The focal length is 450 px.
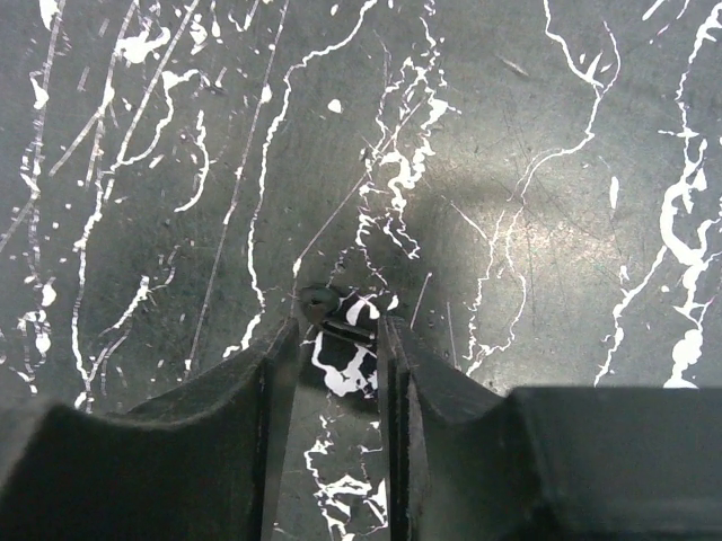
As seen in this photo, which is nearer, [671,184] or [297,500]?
[671,184]

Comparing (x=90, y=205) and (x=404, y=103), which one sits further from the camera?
(x=90, y=205)

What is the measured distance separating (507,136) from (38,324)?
0.682 feet

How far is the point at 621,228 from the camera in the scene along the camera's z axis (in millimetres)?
152

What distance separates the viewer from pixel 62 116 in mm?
179

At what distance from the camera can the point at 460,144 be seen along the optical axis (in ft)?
0.515

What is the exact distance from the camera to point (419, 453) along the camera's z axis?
0.080m

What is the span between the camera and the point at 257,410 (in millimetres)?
93

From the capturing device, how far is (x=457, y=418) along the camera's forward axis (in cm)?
6.4

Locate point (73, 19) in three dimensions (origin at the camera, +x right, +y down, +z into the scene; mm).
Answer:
(-114, -101, 173)

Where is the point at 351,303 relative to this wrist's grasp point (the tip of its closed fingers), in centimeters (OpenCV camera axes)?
(0.4, -0.6, 2.0)

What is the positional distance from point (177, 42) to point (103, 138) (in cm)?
4.9

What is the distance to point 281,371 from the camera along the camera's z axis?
125 mm

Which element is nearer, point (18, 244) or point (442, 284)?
point (442, 284)

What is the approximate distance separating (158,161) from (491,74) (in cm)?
13.0

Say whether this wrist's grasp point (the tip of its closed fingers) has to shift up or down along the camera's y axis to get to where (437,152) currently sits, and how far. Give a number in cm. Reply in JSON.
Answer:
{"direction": "up", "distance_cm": 6.0}

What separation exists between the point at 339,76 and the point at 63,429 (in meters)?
0.152

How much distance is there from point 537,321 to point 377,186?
0.250 feet

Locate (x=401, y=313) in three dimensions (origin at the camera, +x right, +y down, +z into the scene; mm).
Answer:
(15, 15, 167)

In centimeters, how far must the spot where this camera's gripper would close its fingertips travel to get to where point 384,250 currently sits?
3.4

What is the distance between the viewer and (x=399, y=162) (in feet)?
0.528

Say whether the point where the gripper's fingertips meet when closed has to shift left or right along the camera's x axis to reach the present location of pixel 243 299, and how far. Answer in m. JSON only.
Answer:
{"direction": "left", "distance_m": 0.039}

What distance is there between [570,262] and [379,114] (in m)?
0.086

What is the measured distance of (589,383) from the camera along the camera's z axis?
16.0 centimetres

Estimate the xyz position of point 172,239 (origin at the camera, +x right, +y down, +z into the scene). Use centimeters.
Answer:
(-7.6, -1.4, 17.8)
